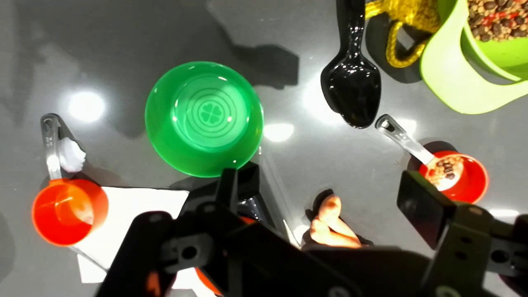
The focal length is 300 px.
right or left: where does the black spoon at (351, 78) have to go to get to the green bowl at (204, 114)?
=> left
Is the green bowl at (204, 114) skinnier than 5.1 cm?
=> no
